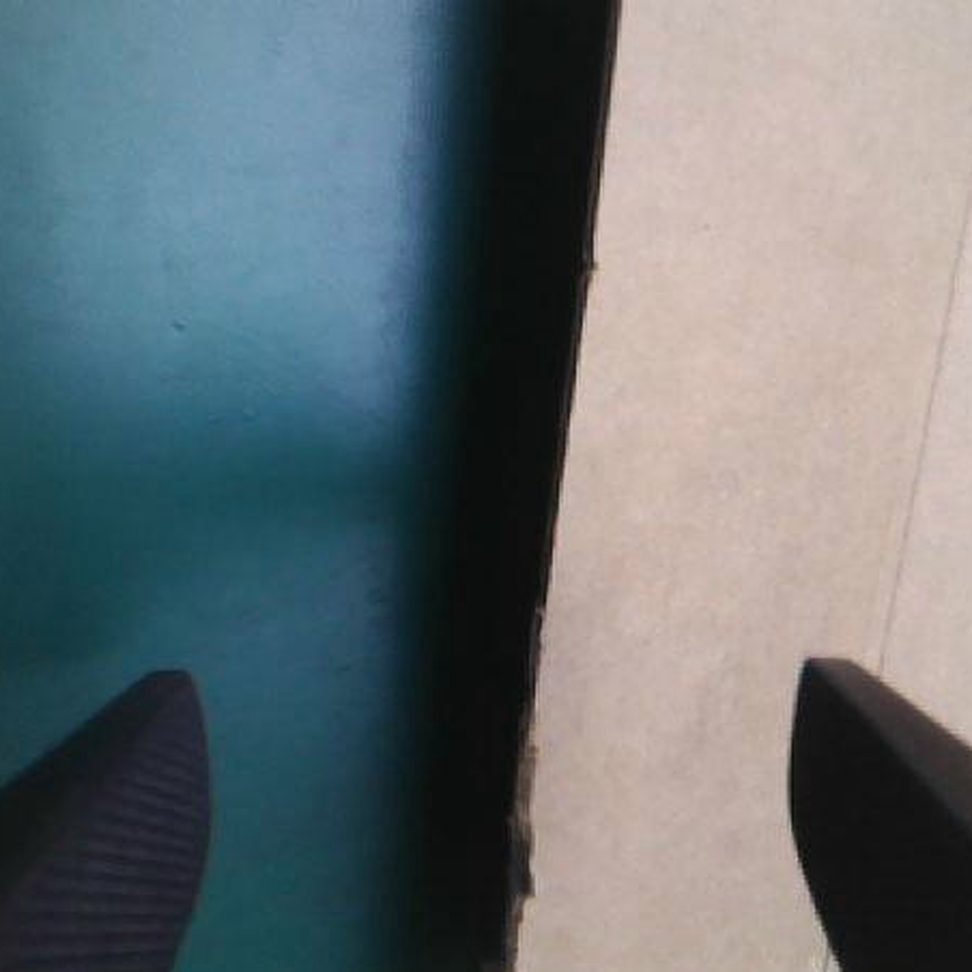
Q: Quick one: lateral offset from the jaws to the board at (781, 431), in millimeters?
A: Estimate: 47 mm right.
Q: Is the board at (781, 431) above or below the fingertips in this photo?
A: The board at (781, 431) appears above the fingertips in the photo.
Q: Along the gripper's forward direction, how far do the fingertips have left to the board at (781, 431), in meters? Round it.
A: The board at (781, 431): 0.07 m.
